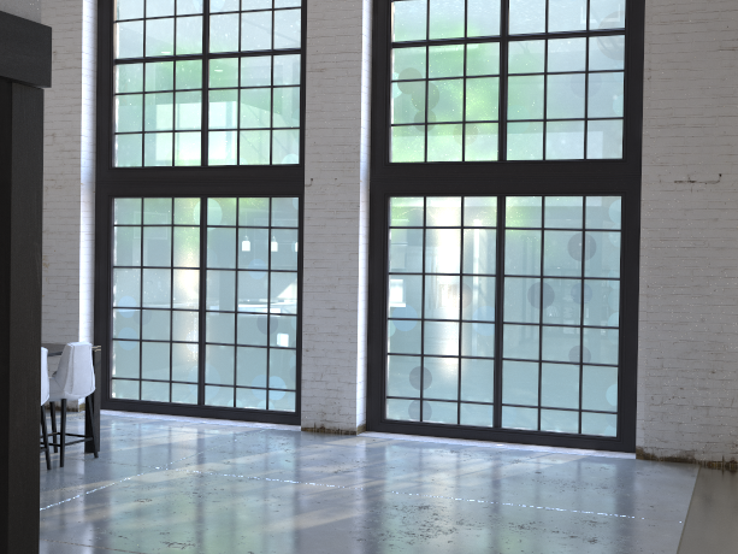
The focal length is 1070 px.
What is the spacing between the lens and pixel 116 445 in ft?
29.7

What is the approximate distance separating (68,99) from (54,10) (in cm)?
93

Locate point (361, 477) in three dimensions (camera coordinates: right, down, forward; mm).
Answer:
(-55, 1495, 7978)

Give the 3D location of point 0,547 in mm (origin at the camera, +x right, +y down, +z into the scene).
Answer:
(-1139, 836, 3267)

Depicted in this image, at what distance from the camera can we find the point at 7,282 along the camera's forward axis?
3.24m

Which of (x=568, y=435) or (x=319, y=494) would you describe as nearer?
(x=319, y=494)

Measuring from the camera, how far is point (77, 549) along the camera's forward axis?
591cm

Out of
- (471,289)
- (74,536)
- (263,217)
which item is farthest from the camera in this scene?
(263,217)

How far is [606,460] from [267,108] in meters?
4.56

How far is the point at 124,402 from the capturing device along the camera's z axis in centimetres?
1091

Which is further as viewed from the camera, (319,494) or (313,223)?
(313,223)

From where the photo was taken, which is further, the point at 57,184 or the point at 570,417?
the point at 57,184

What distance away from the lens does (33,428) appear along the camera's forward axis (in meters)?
3.36

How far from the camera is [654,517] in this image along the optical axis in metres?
6.98

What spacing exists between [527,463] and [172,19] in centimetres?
562

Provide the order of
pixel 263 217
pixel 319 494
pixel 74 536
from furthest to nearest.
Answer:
pixel 263 217, pixel 319 494, pixel 74 536

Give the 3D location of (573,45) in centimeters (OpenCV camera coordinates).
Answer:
(179, -203, 939)

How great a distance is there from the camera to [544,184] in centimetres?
943

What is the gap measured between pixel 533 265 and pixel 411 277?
114cm

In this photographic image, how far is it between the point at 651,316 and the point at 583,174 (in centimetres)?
137

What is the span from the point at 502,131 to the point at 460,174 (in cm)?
53

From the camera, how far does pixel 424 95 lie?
32.3 ft

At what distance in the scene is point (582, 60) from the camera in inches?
369
